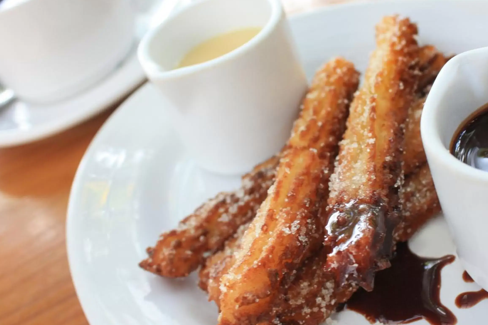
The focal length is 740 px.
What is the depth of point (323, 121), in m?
0.272
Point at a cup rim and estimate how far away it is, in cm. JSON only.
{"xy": [218, 60], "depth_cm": 27.9}
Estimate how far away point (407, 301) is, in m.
0.248
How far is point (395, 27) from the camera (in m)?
0.285
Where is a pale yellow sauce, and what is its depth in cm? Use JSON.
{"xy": [218, 46], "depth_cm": 32.2}
